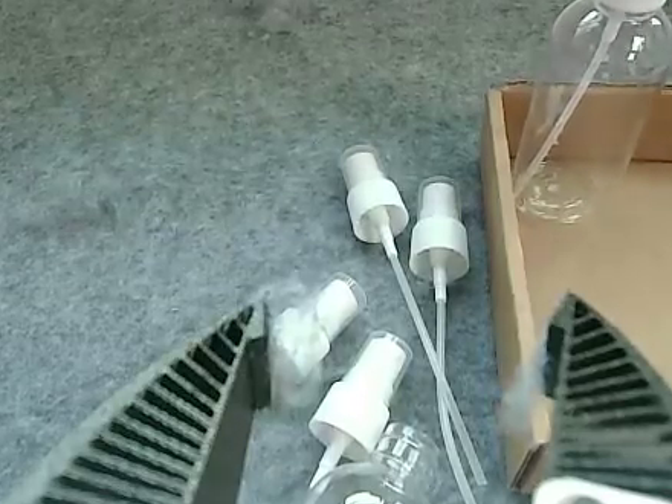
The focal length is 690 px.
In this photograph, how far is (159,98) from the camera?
0.339 m

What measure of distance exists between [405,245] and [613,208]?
89mm

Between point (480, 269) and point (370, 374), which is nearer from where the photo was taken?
point (370, 374)

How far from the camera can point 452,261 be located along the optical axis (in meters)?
0.263

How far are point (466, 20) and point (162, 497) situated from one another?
1.107 ft

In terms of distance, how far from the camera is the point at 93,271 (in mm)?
279

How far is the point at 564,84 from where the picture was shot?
24.2cm

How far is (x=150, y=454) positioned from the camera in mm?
93

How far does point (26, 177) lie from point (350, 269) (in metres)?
0.155

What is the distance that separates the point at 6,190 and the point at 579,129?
243mm

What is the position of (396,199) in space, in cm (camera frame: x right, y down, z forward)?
(2.4, -2.1, 27.7)

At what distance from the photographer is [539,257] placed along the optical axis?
0.280 m

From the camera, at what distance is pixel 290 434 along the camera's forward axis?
0.240 metres

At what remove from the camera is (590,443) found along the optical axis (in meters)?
0.099

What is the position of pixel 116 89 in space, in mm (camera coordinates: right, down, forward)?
(-111, -83, 343)

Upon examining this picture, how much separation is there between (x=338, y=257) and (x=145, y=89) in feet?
0.468

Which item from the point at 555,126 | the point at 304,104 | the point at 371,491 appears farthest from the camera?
the point at 304,104

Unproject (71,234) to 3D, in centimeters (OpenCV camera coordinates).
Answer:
(-11.3, -0.7, 29.0)

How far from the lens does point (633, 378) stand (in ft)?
0.366

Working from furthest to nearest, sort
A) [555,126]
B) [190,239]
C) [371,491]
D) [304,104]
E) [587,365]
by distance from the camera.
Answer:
1. [304,104]
2. [190,239]
3. [555,126]
4. [371,491]
5. [587,365]

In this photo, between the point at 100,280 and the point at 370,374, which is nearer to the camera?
the point at 370,374

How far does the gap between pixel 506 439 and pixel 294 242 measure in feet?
0.367

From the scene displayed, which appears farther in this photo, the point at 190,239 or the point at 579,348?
the point at 190,239
